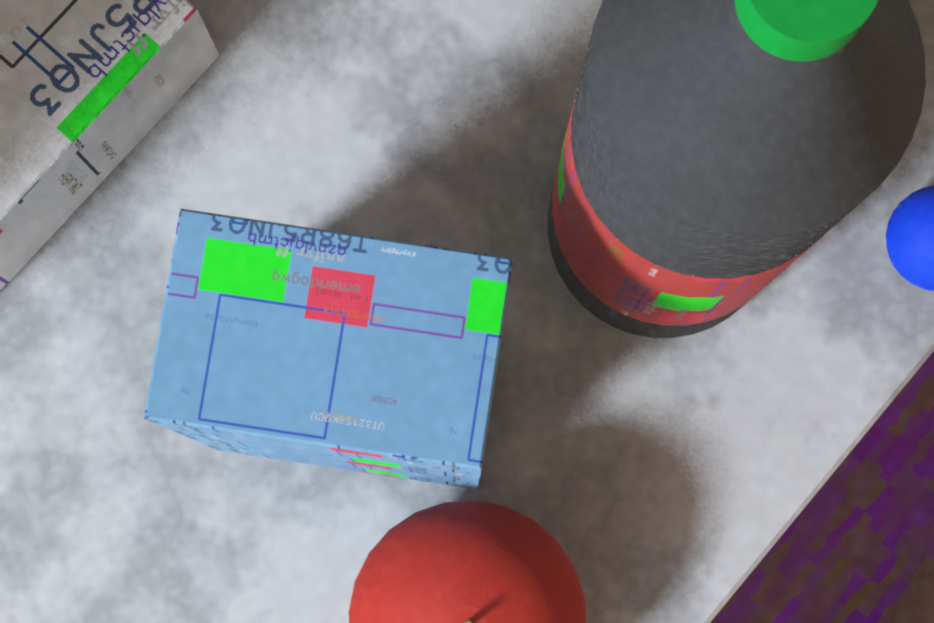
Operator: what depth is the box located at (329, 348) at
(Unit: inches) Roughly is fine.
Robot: 21 inches
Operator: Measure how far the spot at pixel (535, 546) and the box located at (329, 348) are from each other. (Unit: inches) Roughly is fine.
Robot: 5 inches
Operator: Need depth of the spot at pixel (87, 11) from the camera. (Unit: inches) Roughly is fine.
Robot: 26 inches
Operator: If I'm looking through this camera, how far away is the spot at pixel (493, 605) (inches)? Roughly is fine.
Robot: 25 inches
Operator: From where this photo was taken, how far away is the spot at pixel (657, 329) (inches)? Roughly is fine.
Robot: 27 inches
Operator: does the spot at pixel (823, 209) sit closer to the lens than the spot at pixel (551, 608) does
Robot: Yes
